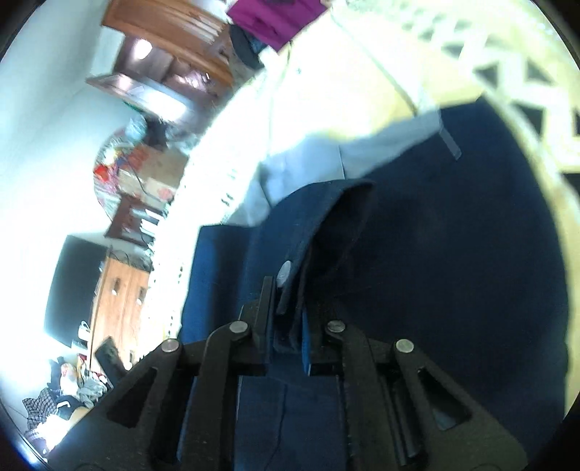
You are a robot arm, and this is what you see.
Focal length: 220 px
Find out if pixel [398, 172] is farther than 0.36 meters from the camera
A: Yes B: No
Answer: B
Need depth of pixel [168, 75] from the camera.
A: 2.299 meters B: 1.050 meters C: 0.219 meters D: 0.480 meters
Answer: A
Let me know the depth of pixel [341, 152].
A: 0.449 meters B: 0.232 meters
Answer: B
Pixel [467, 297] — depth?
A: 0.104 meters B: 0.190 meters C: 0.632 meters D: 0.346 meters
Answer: A
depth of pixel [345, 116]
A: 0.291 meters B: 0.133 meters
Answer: A
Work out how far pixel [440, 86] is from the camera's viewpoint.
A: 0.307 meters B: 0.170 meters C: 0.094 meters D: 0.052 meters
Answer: B
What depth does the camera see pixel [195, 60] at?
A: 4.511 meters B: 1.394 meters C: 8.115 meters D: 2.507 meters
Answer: B
